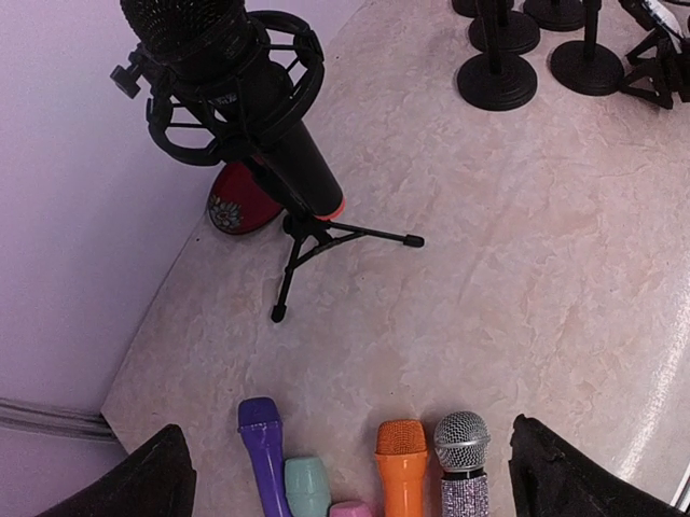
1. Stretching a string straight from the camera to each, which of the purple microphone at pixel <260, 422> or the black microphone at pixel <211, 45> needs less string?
the black microphone
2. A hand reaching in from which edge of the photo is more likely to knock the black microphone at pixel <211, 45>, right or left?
left
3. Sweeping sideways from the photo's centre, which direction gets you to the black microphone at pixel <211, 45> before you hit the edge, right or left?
left
